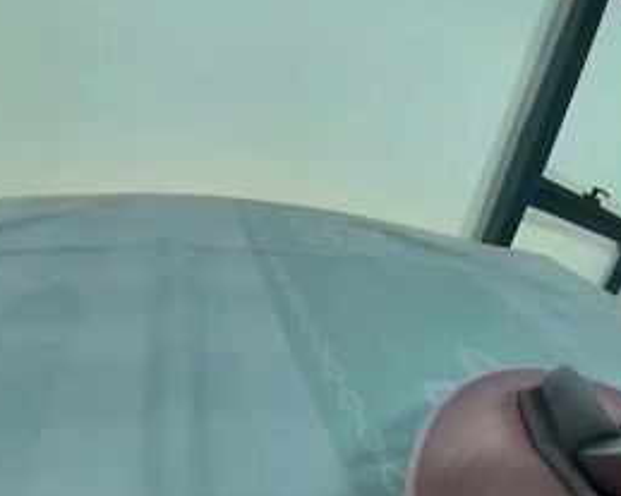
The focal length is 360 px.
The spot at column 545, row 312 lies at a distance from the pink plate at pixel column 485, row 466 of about 34.3 cm.
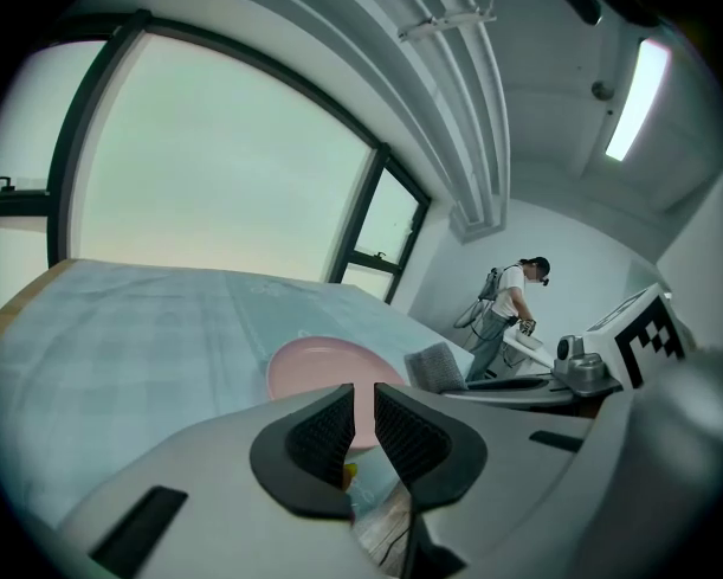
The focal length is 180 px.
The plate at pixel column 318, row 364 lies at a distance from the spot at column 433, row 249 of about 179.9 cm.
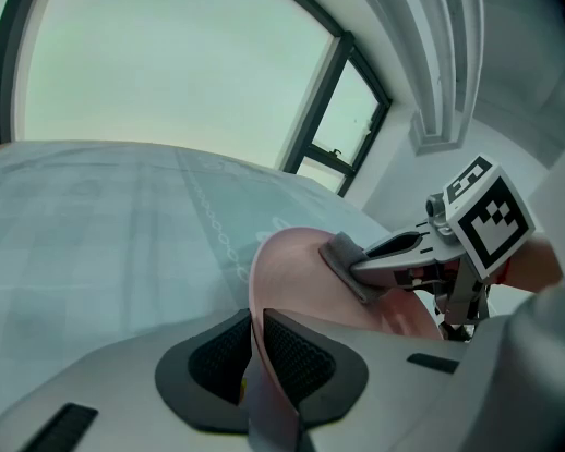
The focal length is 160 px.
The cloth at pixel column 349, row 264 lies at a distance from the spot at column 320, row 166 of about 140.2 cm.
